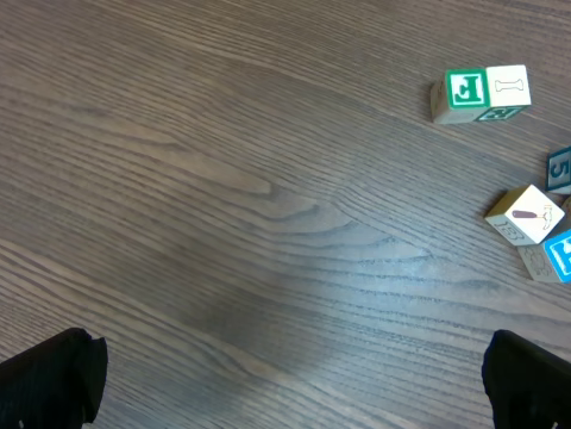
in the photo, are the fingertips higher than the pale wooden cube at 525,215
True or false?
False
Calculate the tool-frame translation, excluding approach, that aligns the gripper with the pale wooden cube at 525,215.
6.7 inches to the right; 1.7 inches down
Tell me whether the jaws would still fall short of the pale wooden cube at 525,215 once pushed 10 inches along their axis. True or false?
False
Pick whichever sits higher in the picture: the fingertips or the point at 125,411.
The fingertips
